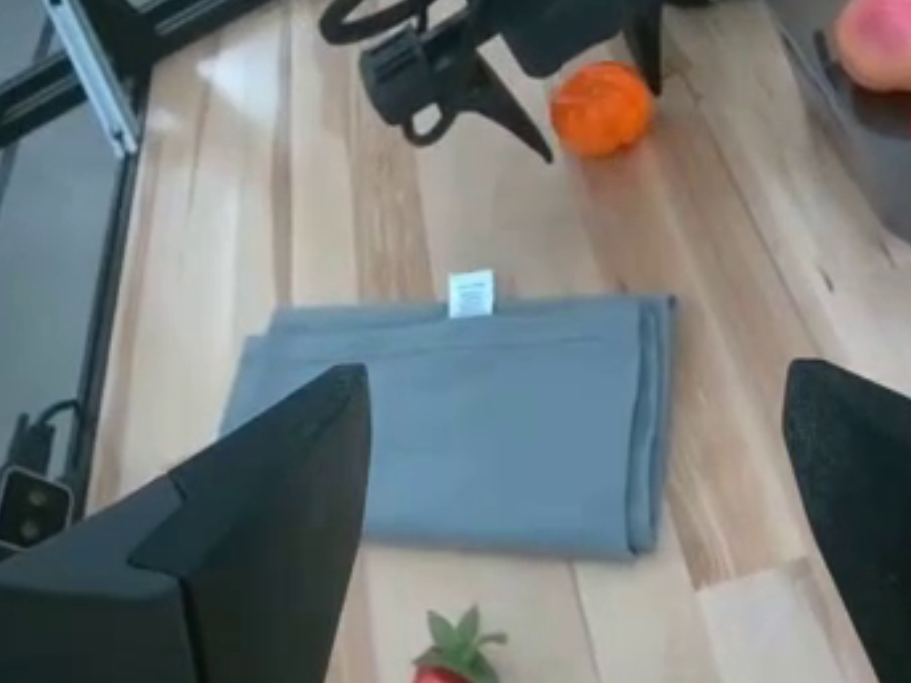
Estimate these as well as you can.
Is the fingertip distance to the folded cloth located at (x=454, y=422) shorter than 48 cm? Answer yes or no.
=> Yes.
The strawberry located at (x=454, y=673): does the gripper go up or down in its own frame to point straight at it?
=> Down.
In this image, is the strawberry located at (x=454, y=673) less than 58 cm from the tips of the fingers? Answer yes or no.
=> Yes.
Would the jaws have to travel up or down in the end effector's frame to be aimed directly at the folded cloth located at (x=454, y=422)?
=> Down.
